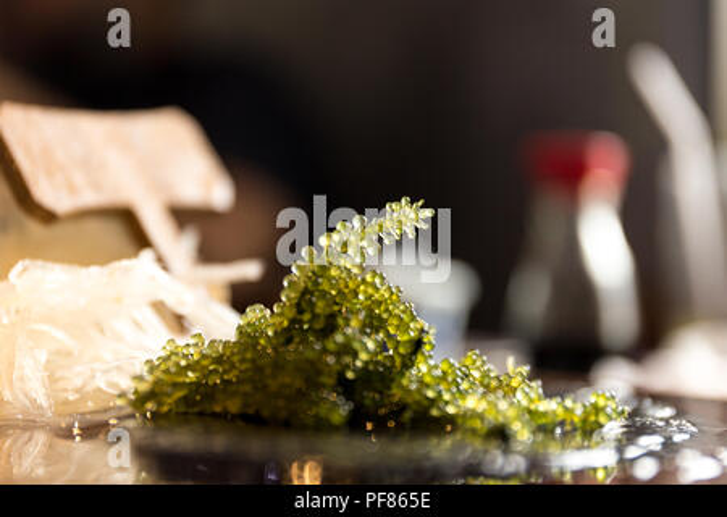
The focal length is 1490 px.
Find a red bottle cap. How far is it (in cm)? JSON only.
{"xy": [577, 159], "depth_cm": 73.1}
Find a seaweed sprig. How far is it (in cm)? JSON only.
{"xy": [354, 357], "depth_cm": 42.0}
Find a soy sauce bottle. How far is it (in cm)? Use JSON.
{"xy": [574, 254], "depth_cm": 70.9}
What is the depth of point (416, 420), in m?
0.429
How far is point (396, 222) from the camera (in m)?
0.427
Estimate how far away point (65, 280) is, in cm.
46.9
